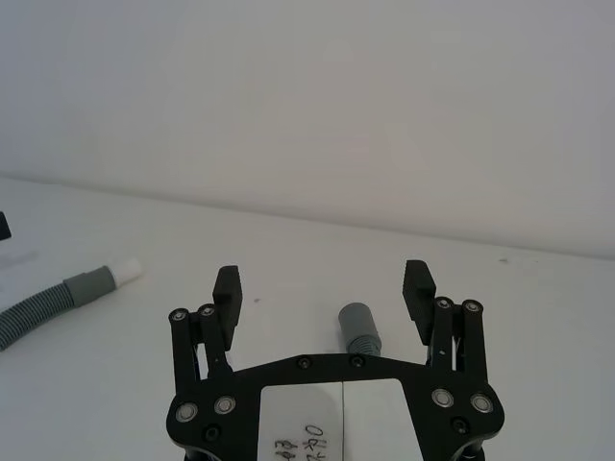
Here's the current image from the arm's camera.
### Which one's nearer, pixel (307, 324) or pixel (57, 178)?
Pixel (307, 324).

### Identify the one closer to the camera: pixel (250, 327) or pixel (468, 224).
Pixel (250, 327).

### Nearer to camera: pixel (80, 381), or pixel (489, 328)?
Pixel (80, 381).

### So how far is pixel (489, 328) from pixel (250, 327)?
Roughly 197 mm.

### If I'm looking through this camera, how far away is pixel (238, 60)?
Roughly 382 mm.

### How far would I have to move to get from pixel (238, 60) to pixel (468, 224) in a straight line?
Roughly 305 mm.

